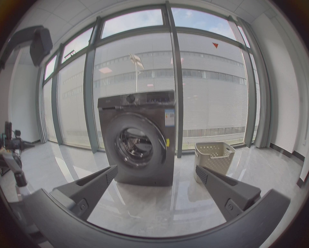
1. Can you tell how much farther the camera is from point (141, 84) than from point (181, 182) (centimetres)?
around 43.0 centimeters
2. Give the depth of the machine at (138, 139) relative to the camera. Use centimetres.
around 63.0 centimeters
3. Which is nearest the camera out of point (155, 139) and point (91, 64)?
point (155, 139)
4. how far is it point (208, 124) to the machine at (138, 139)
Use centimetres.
around 105.7 centimeters
